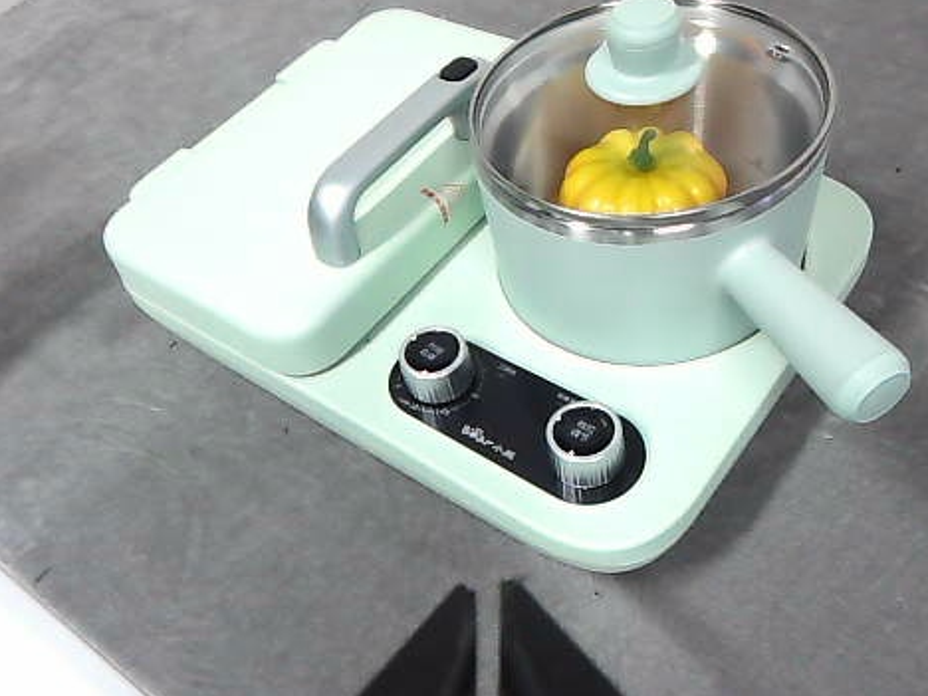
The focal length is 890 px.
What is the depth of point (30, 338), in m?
0.57
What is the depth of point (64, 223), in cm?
63.4
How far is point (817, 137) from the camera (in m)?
0.36
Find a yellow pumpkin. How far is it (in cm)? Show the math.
Location: (637, 173)
Opposite edges: (566, 170), (722, 170)
Size in the image = 722 − 566 = 156 px
Actual size ≈ 7.4 cm
Distance from the camera = focal length × actual size ÷ size in the image = 890 × 7.4 ÷ 156 = 42.2 cm
